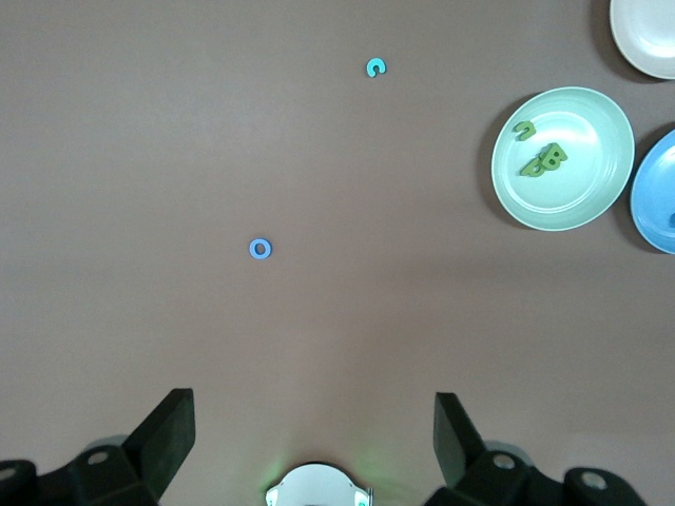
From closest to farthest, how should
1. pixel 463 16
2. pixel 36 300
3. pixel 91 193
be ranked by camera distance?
pixel 463 16 < pixel 91 193 < pixel 36 300

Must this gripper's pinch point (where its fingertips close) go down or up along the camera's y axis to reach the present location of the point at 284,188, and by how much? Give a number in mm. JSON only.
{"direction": "up", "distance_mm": 167}

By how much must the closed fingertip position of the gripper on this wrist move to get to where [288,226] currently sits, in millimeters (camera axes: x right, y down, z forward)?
(-70, -111, 466)

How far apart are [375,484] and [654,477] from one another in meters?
0.501

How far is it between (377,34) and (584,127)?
1.055 ft

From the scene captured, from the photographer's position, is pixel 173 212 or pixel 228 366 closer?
pixel 173 212

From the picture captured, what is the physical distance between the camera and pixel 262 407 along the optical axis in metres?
0.714

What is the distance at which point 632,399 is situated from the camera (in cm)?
69.4

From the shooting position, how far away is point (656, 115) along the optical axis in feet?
1.892

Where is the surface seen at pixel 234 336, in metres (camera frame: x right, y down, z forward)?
(-0.177, 0.132, 0.680)

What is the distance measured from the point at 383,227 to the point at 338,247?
7.6cm

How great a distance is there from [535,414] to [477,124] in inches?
19.71

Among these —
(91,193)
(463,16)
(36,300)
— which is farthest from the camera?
(36,300)

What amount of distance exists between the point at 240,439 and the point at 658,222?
767mm

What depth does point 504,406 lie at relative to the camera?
70.3 centimetres

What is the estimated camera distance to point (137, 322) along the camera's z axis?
677mm

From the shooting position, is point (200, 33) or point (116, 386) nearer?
point (200, 33)

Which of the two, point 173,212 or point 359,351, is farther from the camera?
point 359,351

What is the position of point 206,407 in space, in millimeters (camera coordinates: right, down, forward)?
(-237, 264, 717)

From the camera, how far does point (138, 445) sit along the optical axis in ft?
0.376

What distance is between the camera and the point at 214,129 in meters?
0.595

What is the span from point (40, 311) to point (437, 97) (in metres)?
0.719

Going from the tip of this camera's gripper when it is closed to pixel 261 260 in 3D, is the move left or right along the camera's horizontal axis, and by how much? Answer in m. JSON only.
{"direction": "left", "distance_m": 0.115}

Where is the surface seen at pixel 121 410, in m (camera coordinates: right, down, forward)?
(-0.390, 0.273, 0.722)

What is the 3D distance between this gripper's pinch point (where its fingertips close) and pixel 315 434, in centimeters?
61.8

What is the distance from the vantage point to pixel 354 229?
2.063 ft

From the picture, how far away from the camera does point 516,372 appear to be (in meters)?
0.686
